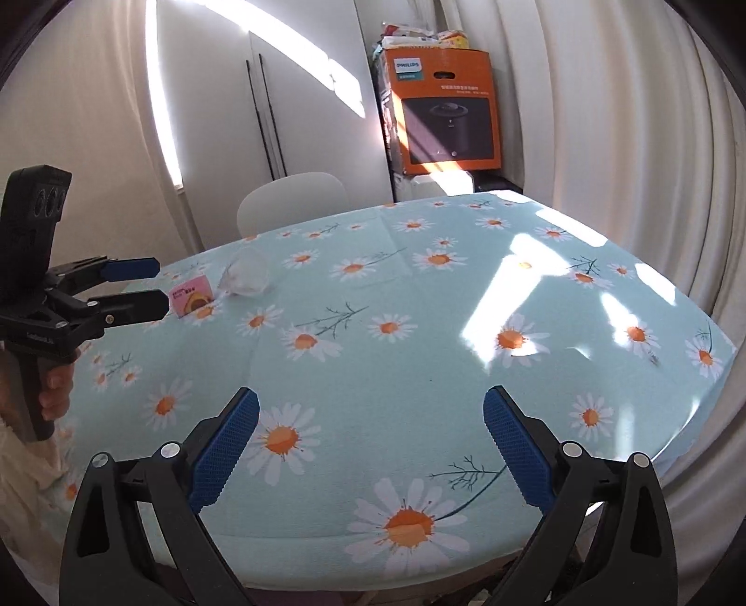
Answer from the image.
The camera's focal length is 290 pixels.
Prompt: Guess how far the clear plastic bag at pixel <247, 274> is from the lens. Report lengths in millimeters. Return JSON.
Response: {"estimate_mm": 318}

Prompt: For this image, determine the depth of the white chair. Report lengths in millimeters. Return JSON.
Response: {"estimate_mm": 903}

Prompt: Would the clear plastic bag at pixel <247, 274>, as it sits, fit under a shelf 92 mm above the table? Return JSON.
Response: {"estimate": true}

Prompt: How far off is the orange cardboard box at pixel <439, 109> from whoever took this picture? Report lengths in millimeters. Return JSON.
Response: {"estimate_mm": 850}

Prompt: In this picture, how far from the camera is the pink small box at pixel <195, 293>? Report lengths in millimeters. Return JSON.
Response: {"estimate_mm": 340}

